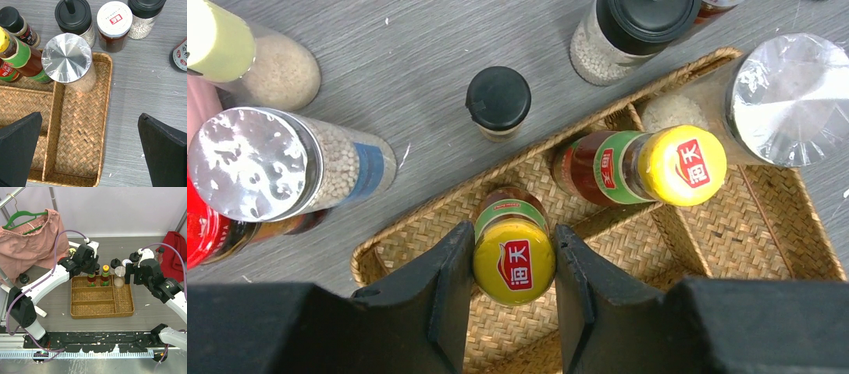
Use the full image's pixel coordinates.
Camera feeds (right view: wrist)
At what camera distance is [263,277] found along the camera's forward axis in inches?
12.30

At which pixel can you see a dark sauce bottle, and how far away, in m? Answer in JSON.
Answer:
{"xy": [512, 234], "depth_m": 0.127}

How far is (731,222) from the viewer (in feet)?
1.098

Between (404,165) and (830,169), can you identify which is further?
(830,169)

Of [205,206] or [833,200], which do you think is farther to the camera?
[833,200]

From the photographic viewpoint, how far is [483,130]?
0.239 metres

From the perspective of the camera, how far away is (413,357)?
0.210 ft

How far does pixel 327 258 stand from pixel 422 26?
234mm

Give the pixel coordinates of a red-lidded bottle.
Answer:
(198,226)

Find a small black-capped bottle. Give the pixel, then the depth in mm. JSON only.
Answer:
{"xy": [497, 96], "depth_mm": 212}

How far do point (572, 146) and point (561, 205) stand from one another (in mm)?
89

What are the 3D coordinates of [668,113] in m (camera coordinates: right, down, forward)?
(0.124, -0.062, 0.276)

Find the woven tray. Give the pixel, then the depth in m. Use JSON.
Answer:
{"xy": [422, 234], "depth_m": 0.318}

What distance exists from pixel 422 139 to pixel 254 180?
0.161 m

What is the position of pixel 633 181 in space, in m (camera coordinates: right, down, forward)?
(0.053, -0.004, 0.154)

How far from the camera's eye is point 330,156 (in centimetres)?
19.0

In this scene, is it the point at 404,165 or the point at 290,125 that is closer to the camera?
the point at 290,125

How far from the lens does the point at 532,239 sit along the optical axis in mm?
127

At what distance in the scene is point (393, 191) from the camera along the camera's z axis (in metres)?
0.315

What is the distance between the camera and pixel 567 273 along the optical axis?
10.0cm

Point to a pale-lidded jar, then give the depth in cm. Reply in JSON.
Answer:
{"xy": [218, 40], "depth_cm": 20.1}

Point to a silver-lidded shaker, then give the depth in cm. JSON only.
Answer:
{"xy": [784, 78], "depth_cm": 16.8}

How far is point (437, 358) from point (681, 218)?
241 millimetres
